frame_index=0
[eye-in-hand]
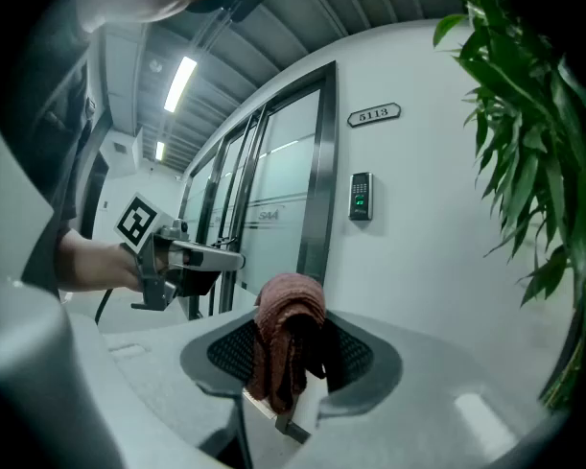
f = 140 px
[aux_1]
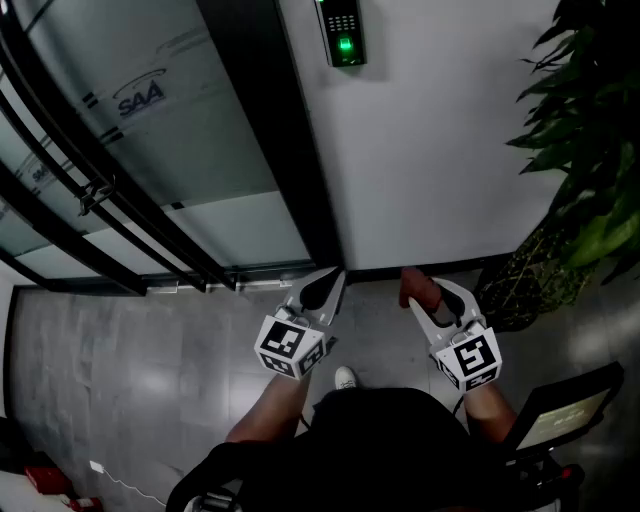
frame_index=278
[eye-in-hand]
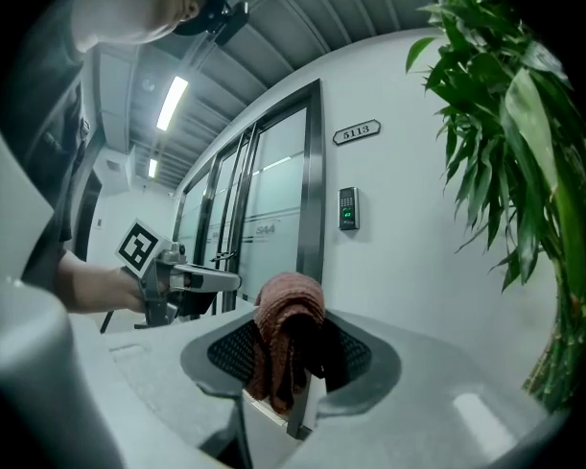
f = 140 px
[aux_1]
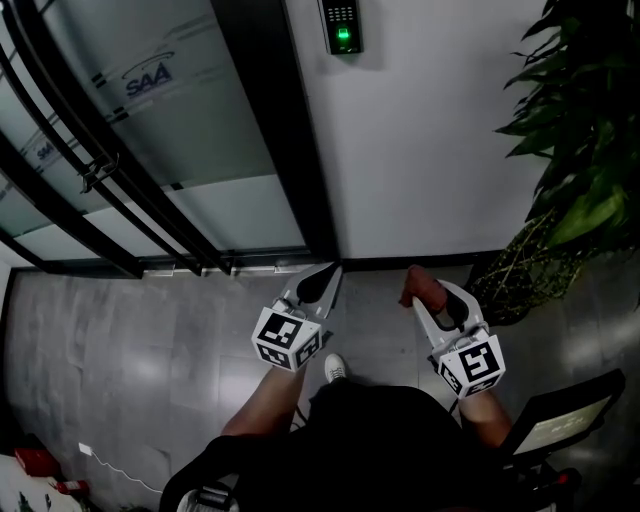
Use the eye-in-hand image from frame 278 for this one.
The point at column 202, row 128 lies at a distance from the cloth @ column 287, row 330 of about 3487 millimetres.
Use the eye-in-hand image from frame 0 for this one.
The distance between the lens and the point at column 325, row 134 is 658 millimetres.
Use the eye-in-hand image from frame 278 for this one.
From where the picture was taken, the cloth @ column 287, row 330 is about 70 millimetres away.
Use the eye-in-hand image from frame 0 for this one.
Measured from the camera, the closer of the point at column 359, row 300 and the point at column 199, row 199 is the point at column 359, row 300.
